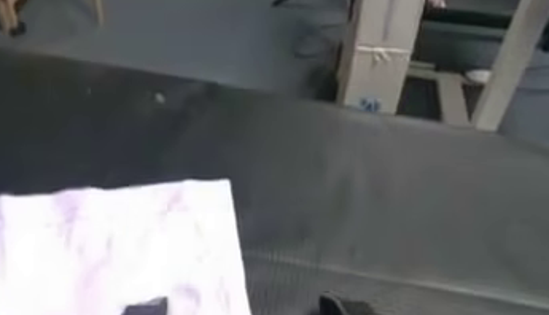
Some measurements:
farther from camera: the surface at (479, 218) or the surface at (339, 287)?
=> the surface at (479, 218)
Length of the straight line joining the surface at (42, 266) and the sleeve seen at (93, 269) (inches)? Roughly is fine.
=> 1 inch
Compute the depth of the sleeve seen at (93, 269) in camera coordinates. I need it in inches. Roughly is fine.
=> 9 inches
